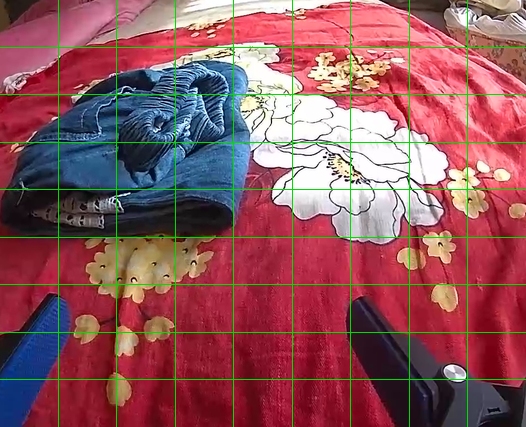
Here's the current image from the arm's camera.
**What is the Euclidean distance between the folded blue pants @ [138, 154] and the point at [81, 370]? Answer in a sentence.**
The straight-line distance between the folded blue pants @ [138, 154] and the point at [81, 370] is 140 mm.

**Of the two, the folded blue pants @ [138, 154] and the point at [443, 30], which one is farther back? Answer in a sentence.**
Comparing how far the folded blue pants @ [138, 154] and the point at [443, 30] are from the camera, the farther is the point at [443, 30].

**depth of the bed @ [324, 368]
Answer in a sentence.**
The distance from the camera to the bed @ [324, 368] is 147 mm.

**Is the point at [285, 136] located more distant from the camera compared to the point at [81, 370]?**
Yes.

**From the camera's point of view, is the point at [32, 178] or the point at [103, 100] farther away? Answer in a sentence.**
Between the point at [103, 100] and the point at [32, 178], the more distant from the lens is the point at [103, 100].

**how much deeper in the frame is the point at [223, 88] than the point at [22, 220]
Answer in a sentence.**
How much farther the point at [223, 88] is than the point at [22, 220] from the camera: 64 mm.

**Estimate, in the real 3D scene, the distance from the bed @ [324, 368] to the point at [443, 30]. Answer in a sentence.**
The point at [443, 30] lies at a distance from the bed @ [324, 368] of about 1593 mm.

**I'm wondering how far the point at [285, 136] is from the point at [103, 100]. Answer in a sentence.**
The segment joining the point at [103, 100] and the point at [285, 136] has a length of 154 mm.

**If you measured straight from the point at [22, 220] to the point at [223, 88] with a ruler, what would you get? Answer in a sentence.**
From the point at [22, 220] to the point at [223, 88] it is 202 mm.

